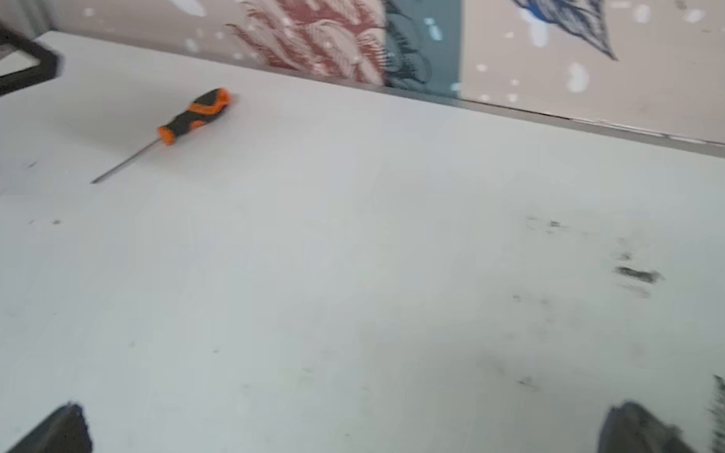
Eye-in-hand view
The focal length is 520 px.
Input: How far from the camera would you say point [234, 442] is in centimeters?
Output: 32.2 cm.
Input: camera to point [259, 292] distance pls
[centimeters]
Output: 38.7 cm.
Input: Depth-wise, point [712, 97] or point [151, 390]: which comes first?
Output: Point [151, 390].
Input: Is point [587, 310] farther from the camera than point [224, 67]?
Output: No.
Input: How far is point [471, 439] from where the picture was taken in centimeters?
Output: 31.3 cm.
